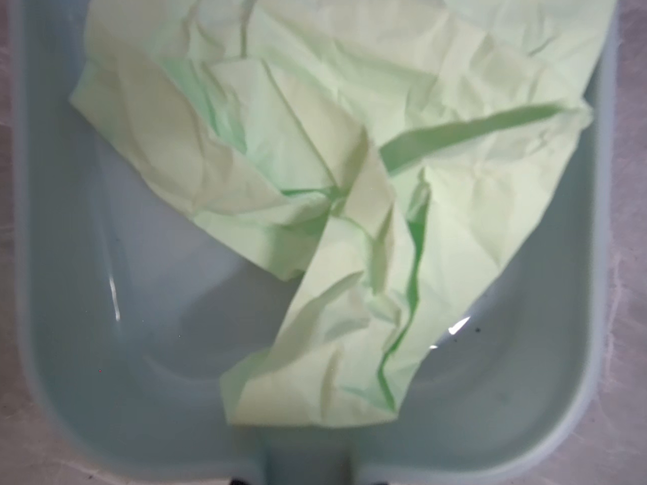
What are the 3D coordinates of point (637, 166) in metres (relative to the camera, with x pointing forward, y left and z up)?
(0.149, -0.131, 0.030)

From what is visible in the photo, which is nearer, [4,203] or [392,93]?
[392,93]

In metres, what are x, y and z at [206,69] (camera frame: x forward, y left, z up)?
(0.088, 0.030, 0.042)

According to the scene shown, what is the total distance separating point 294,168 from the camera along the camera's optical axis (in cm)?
9.1

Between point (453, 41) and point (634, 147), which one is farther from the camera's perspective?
point (634, 147)

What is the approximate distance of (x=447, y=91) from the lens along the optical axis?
0.259 ft

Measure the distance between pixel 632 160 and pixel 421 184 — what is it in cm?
13.5

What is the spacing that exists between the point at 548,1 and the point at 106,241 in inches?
6.32

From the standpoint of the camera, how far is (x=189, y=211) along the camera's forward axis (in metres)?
0.11

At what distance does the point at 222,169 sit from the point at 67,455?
15.5 centimetres

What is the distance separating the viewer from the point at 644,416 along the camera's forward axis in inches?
5.97

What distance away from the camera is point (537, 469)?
15.2cm

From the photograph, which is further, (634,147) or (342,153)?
(634,147)

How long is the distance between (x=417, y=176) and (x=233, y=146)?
0.05 meters

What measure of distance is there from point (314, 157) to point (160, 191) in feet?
0.18

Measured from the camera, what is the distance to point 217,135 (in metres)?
0.09

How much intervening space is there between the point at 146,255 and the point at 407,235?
11.6 centimetres

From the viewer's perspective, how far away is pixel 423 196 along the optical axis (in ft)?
0.24

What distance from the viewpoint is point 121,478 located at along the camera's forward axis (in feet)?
0.49

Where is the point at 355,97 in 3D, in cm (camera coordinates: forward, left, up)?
(8.4, -0.8, 3.3)

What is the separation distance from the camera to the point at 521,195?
0.07 metres
